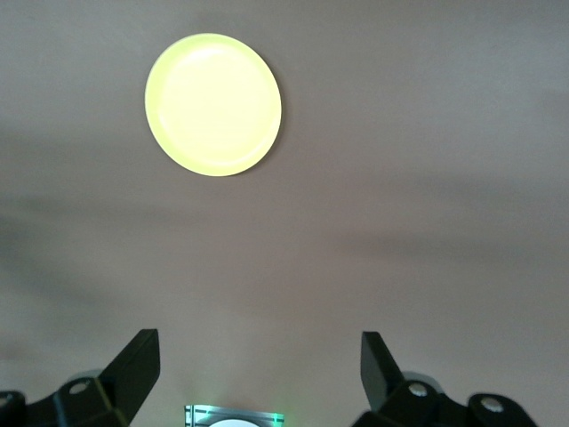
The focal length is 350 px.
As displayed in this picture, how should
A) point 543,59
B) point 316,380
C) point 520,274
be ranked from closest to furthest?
point 543,59 → point 520,274 → point 316,380

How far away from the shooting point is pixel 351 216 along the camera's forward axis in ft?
1.712

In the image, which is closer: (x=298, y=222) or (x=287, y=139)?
(x=287, y=139)

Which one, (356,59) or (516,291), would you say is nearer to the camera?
(356,59)

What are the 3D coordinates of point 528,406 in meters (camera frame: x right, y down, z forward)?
(0.445, 0.353, 0.628)

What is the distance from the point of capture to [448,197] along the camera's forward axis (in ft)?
1.659

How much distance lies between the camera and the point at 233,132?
48.5 cm

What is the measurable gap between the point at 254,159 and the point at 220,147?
2.11 inches

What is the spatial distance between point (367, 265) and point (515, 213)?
0.759 ft

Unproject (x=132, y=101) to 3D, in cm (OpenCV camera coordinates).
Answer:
(-21.6, -15.9, 47.9)

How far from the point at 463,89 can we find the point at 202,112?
1.167 feet

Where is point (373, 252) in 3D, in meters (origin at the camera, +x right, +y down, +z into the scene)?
(0.137, 0.058, 0.540)

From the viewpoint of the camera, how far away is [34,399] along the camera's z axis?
2.206ft

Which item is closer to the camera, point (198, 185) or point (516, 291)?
point (198, 185)

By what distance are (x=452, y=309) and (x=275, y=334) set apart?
30.0 cm

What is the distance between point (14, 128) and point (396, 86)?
1.800 feet

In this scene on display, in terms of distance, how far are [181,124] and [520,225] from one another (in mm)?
523

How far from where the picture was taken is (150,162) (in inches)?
19.96

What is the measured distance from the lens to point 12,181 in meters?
0.525

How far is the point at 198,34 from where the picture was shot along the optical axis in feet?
1.470

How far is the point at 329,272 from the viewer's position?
1.818 feet

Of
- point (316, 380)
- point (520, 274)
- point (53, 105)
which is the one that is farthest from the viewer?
point (316, 380)

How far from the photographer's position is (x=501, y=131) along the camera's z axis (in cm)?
47.2
